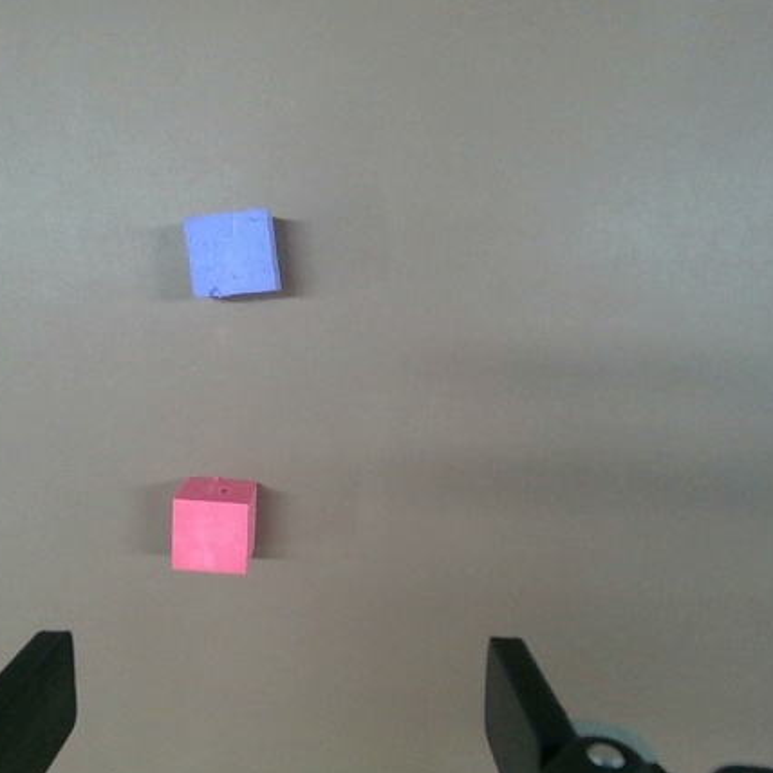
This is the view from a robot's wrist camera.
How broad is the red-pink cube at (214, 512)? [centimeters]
roughly 6.4 centimeters
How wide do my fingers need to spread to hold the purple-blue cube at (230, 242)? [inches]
roughly 2.5 inches
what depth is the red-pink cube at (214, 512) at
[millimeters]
roughly 547 millimeters
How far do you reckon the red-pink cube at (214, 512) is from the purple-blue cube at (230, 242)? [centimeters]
roughly 20.5 centimeters
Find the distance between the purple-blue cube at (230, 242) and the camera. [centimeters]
roughly 50.9 centimeters
